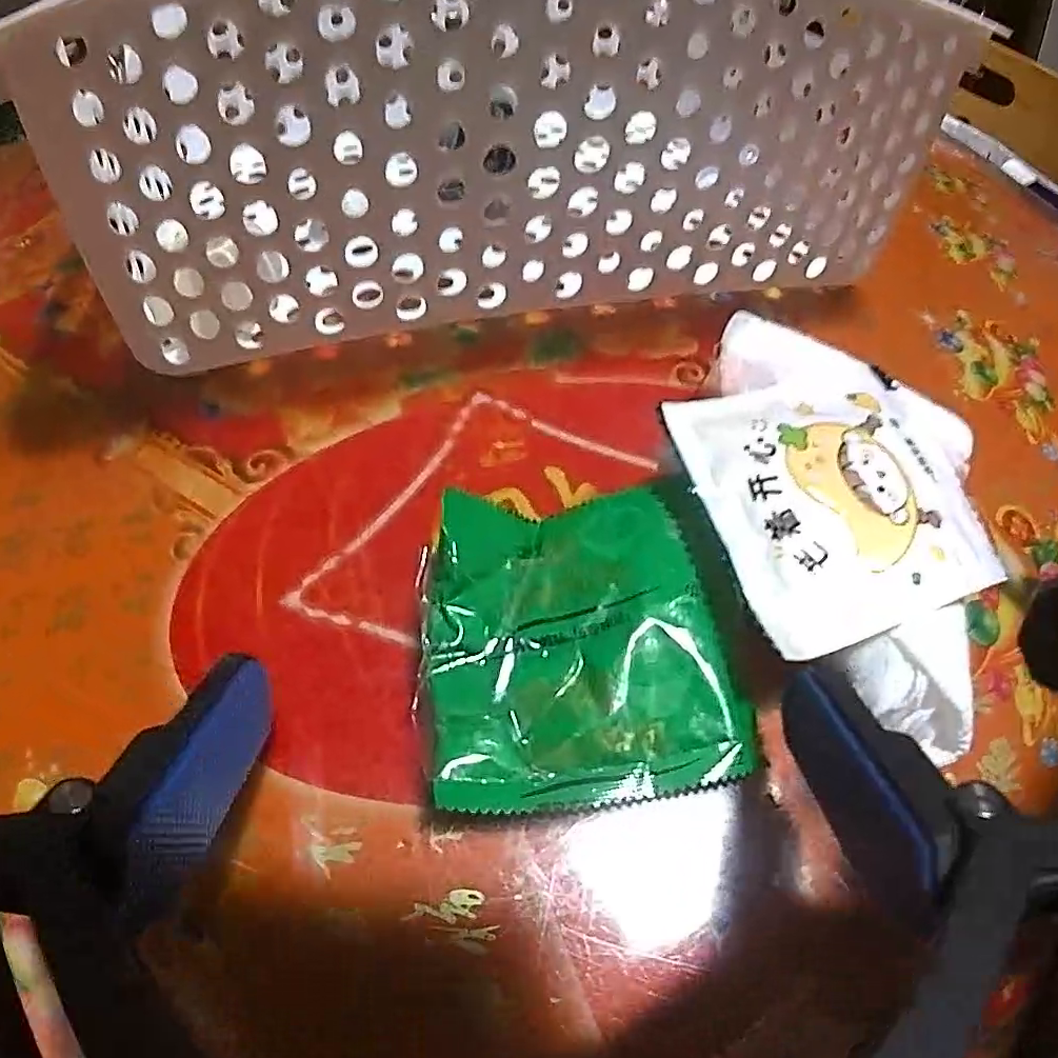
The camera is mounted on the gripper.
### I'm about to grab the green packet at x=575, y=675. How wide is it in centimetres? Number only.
5.8

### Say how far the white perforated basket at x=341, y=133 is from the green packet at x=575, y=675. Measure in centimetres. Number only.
12.5

